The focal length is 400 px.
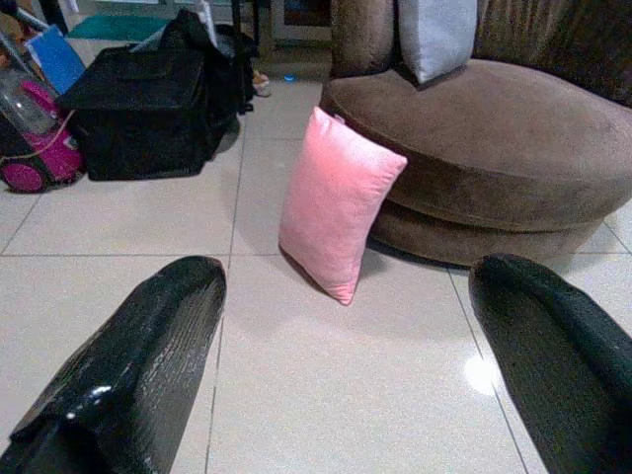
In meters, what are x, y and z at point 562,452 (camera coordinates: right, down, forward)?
(0.043, 0.038, 0.071)

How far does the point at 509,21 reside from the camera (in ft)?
3.407

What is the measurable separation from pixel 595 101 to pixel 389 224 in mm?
541

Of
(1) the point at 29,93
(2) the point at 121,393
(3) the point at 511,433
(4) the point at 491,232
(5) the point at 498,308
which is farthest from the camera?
(1) the point at 29,93

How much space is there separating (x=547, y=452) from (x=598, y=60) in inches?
46.94

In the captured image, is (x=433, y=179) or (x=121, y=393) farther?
(x=433, y=179)

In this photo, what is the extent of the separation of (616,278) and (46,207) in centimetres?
154.4

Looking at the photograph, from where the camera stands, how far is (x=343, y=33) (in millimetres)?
899

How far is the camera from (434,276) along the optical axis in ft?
3.309

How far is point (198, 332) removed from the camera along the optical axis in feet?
0.276

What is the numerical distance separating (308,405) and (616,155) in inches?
30.91

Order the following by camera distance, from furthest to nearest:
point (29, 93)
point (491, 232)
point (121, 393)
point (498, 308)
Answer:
point (29, 93) → point (491, 232) → point (498, 308) → point (121, 393)

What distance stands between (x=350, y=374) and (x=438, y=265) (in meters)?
0.388

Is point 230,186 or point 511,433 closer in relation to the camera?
point 511,433

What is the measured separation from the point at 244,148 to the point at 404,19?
68.5 cm

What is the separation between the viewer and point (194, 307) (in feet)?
0.262

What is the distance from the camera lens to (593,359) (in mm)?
62

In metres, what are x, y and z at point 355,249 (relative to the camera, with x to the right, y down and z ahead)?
(0.075, 0.029, 0.859)

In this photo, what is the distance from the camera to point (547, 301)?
7.3 centimetres

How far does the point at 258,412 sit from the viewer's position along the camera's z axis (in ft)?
2.490

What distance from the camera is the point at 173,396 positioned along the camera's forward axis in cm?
7.2

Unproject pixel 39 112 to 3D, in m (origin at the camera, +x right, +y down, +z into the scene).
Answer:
(-0.738, -0.327, 1.057)
